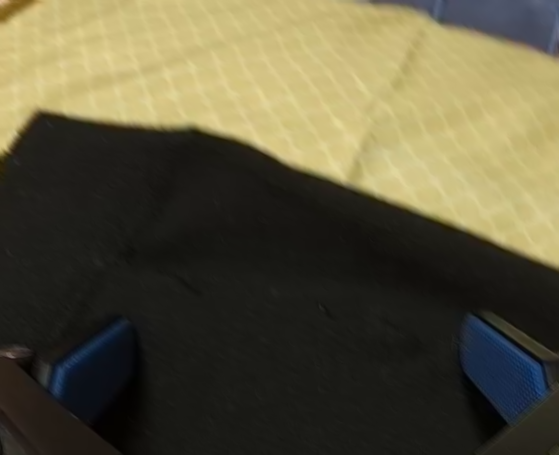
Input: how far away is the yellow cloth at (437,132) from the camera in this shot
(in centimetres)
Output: 25.2
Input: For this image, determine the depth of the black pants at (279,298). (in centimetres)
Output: 17.8
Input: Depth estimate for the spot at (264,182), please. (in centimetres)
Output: 20.8
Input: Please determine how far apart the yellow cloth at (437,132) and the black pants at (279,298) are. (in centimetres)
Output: 12.0
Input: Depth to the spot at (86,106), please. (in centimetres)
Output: 25.0
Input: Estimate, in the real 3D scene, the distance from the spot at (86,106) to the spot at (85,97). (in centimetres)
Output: 0.6
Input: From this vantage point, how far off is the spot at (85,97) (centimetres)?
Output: 25.3
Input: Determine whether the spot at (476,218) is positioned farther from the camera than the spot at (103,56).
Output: no
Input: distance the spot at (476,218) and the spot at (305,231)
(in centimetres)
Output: 7.4
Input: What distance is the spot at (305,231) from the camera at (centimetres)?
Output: 19.7
